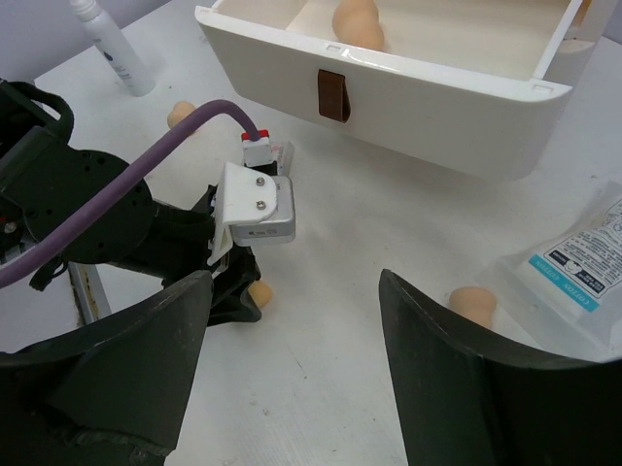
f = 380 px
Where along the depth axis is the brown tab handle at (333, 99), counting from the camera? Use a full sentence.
The camera's distance to the brown tab handle at (333, 99) comes out to 0.260 m.
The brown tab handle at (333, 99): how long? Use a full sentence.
The real-world length of the brown tab handle at (333, 99) comes to approximately 0.033 m.
